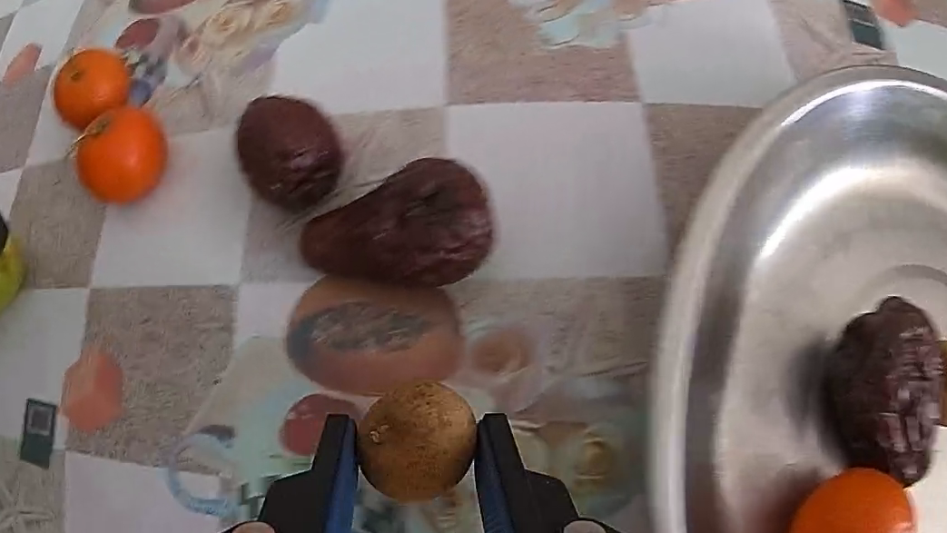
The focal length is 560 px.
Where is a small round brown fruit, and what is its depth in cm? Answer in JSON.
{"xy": [419, 432], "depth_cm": 10.9}
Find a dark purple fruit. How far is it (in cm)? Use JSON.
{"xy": [883, 370], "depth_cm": 10.6}
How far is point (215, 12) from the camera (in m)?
0.215
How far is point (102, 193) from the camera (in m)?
0.177
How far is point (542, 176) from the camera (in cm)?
16.8
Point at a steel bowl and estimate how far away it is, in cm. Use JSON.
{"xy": [878, 182], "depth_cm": 14.1}
